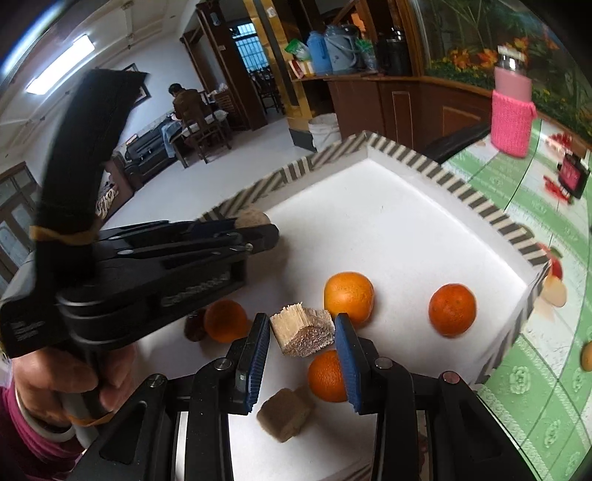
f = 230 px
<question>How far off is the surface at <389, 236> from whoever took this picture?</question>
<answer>Close to 17.5 cm.</answer>
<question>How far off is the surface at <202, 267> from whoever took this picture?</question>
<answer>Close to 8.1 cm.</answer>
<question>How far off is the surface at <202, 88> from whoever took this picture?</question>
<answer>Close to 327.3 cm.</answer>
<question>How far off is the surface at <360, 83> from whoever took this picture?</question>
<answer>Close to 96.8 cm.</answer>
